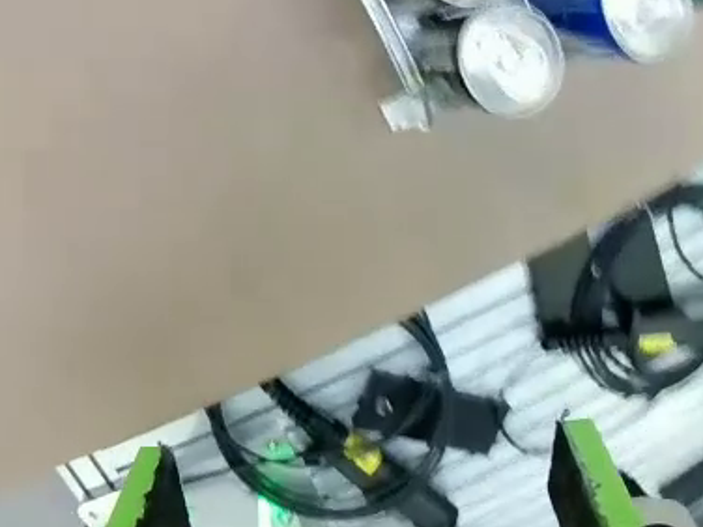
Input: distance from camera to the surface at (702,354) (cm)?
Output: Its depth is about 67.5 cm.
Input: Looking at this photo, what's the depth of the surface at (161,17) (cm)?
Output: Its depth is about 39.0 cm.
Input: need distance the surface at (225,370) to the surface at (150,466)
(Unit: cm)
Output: The distance is about 34.4 cm.
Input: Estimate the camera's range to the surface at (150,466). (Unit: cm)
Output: Approximately 12.9 cm.
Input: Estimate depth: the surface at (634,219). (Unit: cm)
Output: Somewhere near 61.9 cm.
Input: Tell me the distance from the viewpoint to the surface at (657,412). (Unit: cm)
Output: About 70.5 cm.
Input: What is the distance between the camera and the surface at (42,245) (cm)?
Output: Approximately 42.4 cm.
